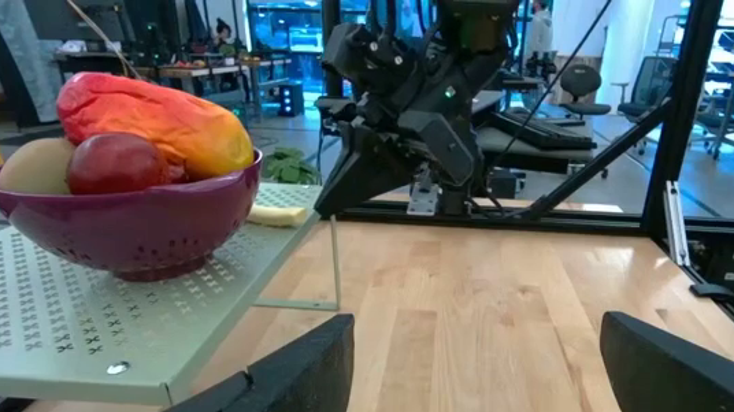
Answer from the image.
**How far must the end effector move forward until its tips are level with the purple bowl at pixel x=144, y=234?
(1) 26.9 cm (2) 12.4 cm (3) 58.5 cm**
(2) 12.4 cm

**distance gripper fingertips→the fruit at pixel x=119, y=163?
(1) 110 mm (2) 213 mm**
(2) 213 mm

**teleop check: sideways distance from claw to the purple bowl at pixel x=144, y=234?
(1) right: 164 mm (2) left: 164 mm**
(2) left: 164 mm

